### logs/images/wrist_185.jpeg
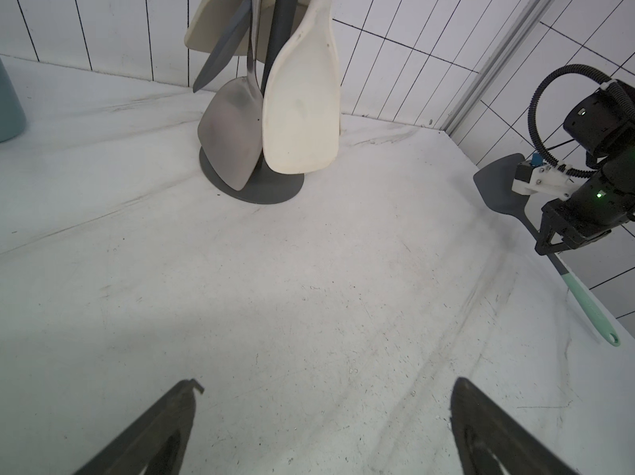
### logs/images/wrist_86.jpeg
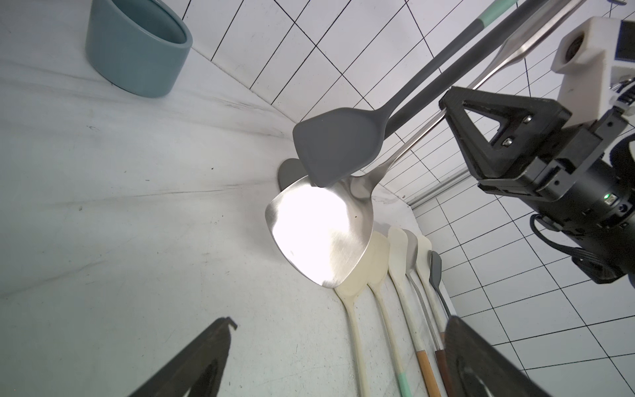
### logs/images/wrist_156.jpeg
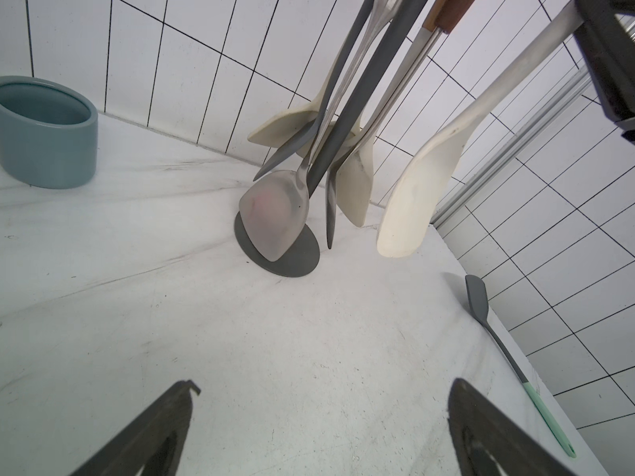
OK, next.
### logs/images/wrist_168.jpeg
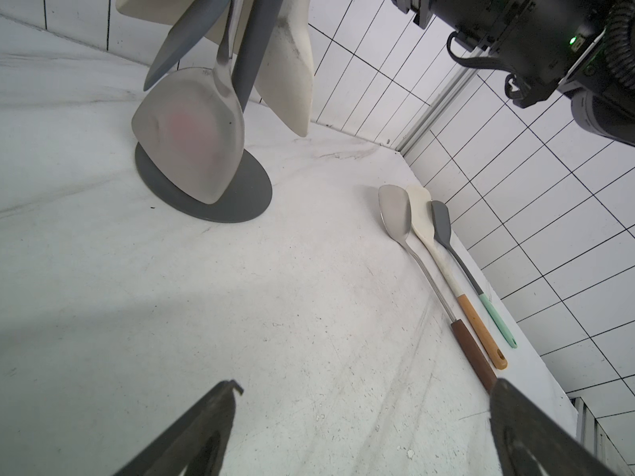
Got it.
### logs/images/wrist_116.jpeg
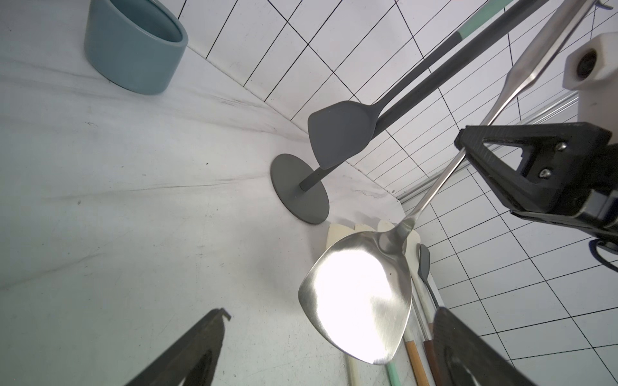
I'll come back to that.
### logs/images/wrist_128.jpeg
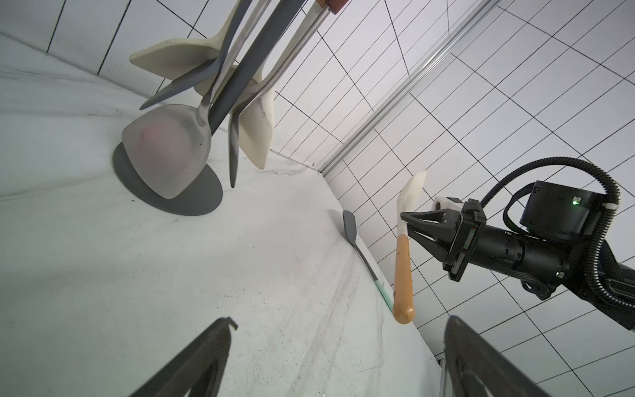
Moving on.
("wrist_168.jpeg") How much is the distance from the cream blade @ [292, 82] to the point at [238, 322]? 21.0 cm
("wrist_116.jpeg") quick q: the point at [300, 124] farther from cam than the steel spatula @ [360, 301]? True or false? true
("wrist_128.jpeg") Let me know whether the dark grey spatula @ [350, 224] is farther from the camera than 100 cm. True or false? false
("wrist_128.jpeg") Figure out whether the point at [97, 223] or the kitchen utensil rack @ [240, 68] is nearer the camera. the point at [97, 223]
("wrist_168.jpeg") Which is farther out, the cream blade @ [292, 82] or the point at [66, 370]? the cream blade @ [292, 82]
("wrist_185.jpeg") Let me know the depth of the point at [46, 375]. 16.9 cm
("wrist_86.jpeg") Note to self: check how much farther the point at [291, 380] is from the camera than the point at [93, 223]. 5.3 cm
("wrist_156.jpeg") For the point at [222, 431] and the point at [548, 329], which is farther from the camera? the point at [548, 329]
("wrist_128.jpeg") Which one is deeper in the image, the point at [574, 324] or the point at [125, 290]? the point at [574, 324]
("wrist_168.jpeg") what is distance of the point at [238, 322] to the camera 24.4 cm
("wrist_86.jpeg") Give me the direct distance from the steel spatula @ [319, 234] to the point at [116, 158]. 19.8 cm
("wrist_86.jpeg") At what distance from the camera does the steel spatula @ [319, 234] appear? 24.4 cm
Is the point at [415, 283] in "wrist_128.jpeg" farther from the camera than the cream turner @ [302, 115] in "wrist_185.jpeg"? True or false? true
